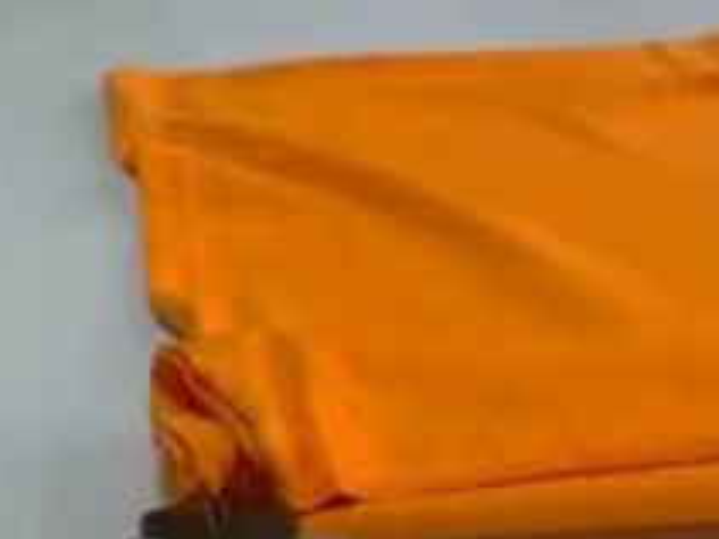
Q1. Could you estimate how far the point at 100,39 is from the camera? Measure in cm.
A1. 53.0 centimetres

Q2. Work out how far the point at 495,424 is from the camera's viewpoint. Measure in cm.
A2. 29.3 centimetres

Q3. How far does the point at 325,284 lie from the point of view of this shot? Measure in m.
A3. 0.346 metres

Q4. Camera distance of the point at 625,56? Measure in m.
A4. 0.507 metres

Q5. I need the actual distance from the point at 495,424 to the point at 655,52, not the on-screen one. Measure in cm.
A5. 27.1 centimetres

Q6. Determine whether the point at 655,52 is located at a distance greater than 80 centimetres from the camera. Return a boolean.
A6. false

